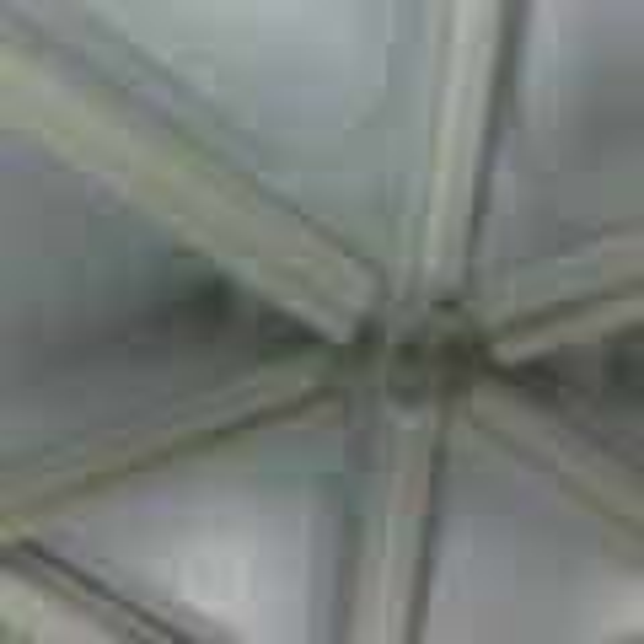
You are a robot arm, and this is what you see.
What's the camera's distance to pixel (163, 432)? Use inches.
4.4
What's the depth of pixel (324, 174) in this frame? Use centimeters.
10.7
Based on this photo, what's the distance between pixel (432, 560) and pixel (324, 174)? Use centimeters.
6.7
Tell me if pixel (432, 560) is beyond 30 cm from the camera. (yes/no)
No.
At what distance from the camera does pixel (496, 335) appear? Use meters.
0.100
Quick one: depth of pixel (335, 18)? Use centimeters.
10.6
